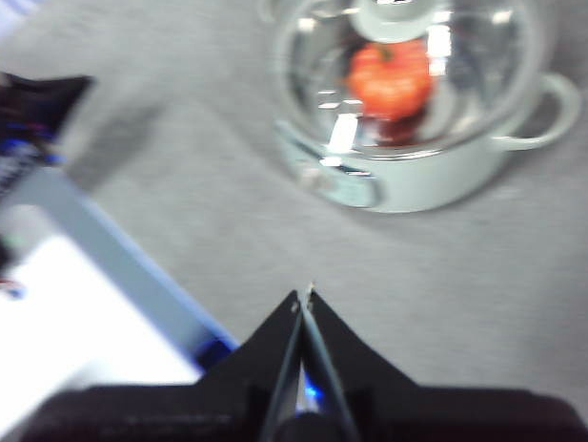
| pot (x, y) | [418, 178] |
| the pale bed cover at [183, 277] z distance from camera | No pale bed cover visible |
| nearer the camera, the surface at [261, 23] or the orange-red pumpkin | The orange-red pumpkin |
